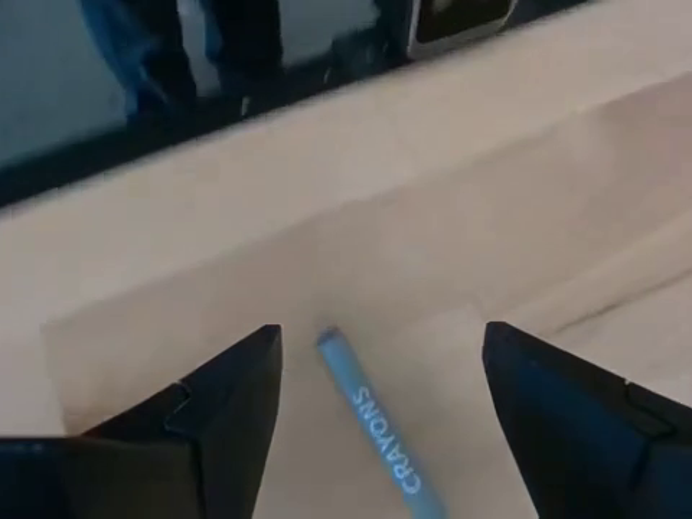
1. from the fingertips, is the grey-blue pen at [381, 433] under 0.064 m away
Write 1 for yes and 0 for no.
1
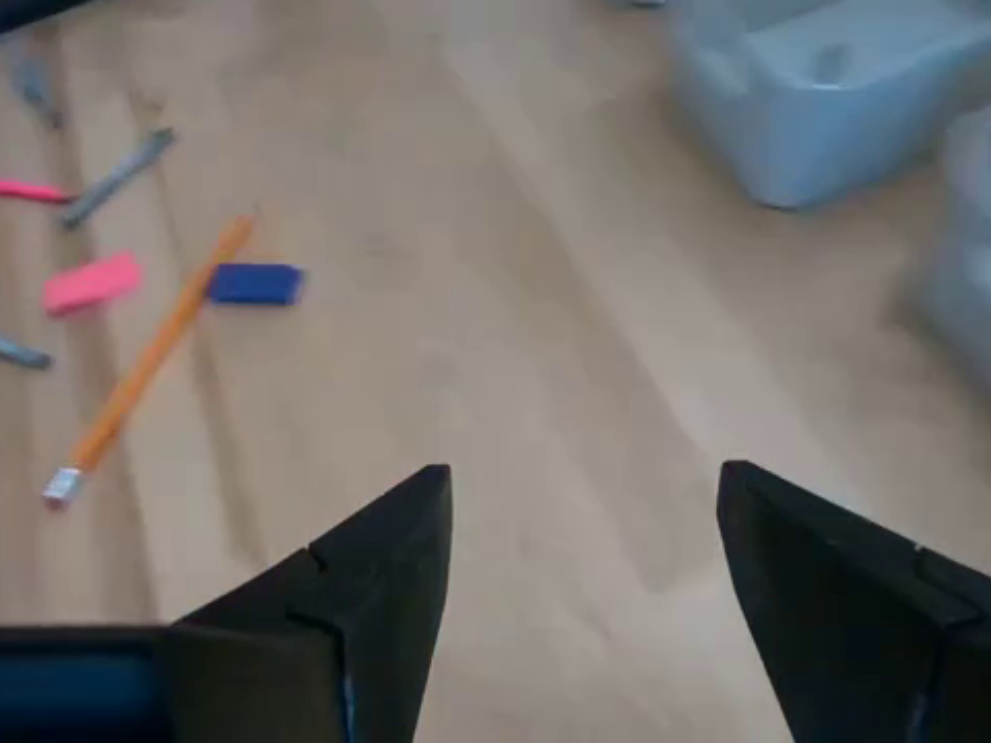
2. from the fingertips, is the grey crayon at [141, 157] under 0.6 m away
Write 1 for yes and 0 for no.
1
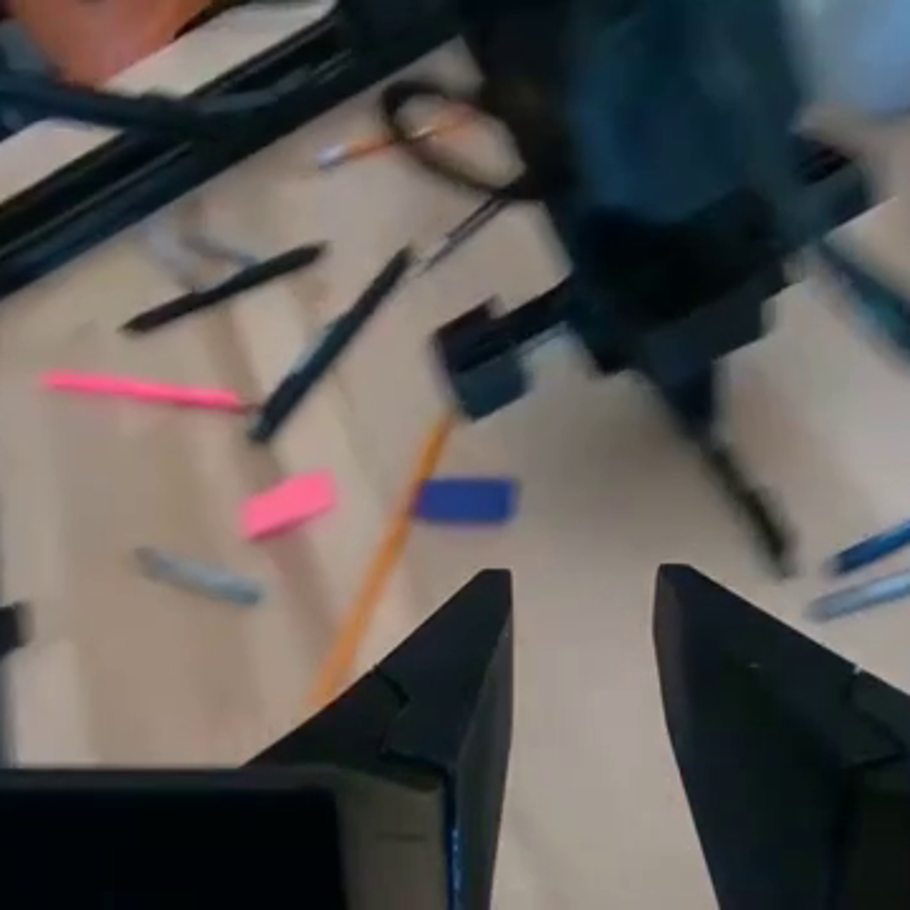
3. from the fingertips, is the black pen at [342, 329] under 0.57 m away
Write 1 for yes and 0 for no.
1
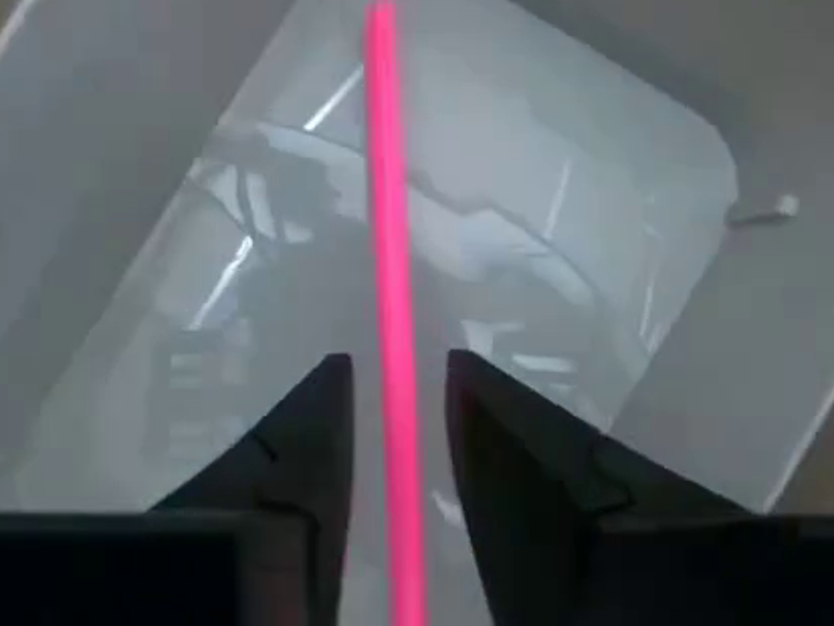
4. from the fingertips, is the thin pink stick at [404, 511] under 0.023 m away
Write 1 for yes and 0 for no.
0
